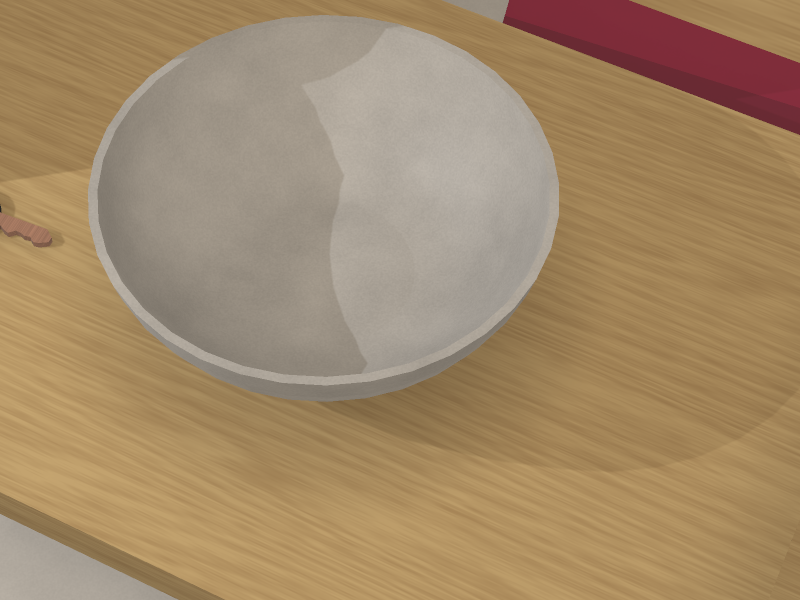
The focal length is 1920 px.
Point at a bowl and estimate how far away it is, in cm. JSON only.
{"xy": [323, 206], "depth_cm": 66.0}
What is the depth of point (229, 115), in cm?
65.7
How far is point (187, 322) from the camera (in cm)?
61.8
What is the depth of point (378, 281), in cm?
64.2
